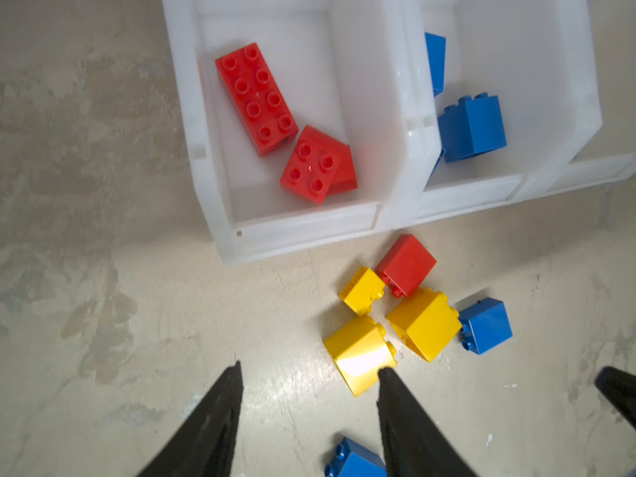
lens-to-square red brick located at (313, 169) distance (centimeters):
18
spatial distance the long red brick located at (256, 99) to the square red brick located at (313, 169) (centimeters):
6
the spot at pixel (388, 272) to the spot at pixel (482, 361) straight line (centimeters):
13
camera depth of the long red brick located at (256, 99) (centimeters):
18
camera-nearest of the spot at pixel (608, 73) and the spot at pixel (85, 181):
spot at pixel (85, 181)
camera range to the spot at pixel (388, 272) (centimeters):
22
